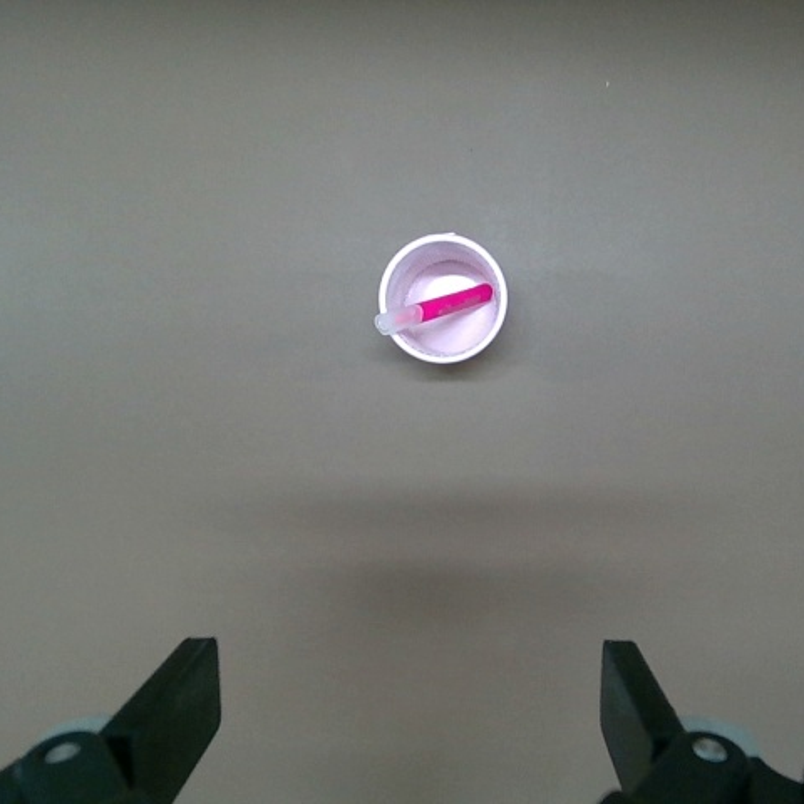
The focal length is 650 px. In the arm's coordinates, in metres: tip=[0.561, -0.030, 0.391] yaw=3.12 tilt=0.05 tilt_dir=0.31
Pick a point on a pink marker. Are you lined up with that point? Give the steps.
Pink marker: pixel (399, 319)
Where the gripper would land: (463, 433)
Gap right in the picture ~ -0.039 m
Gap up in the picture ~ 0.095 m
Picture right, in the arm's axes = (cos(yaw), sin(yaw)) = (cos(3.12), sin(3.12)) = (-1.000, 0.022)
Picture up, in the arm's axes = (-sin(yaw), cos(yaw)) = (-0.022, -1.000)
Move = gap right * picture right + gap up * picture up = -0.039 * (-1.000, 0.022) + 0.095 * (-0.022, -1.000) = (0.037, -0.096) m
New position = tip + move = (0.561, -0.030) + (0.037, -0.096) = (0.598, -0.126) m
Distance to move = sqrt(0.037**2 + (-0.096)**2) = 0.103 m
Lined up (within 0.02 m)? 0.103 >= 0.02, so no
